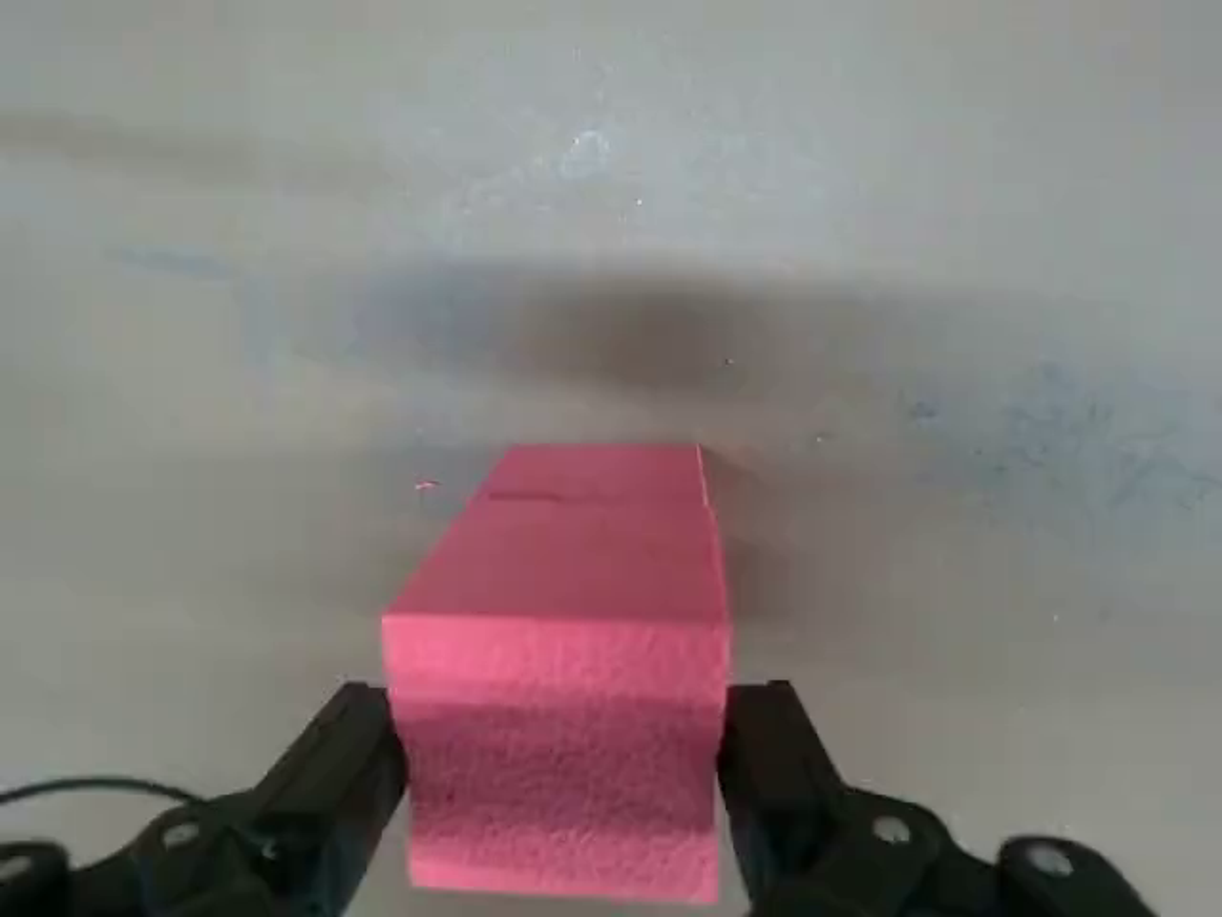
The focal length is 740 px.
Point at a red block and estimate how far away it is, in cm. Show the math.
Pixel: (558, 639)
Opposite edges: (387, 666), (727, 675)
Size in the image = sqrt((727 - 387)^2 + (675 - 666)^2) = 340 px
Real size: about 5.6 cm
Depth = focal length * real size / size in the image = 740 * 5.6 / 340 = 12.2 cm
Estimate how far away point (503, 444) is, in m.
0.243
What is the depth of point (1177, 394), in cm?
22.6
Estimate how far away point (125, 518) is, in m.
0.259
